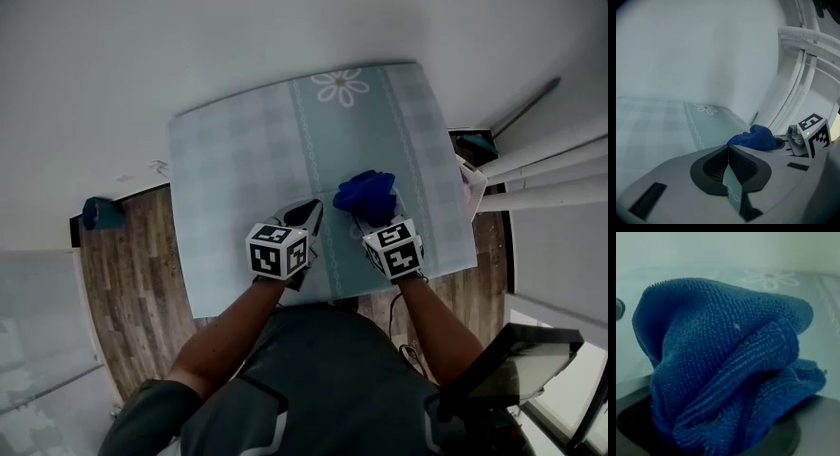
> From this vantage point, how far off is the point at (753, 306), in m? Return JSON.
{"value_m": 0.07}
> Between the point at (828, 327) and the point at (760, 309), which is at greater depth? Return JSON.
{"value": "point at (828, 327)"}
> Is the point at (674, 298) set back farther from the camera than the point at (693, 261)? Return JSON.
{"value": false}
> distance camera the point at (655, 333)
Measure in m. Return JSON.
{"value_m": 0.09}
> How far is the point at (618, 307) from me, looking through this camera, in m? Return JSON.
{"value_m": 0.12}
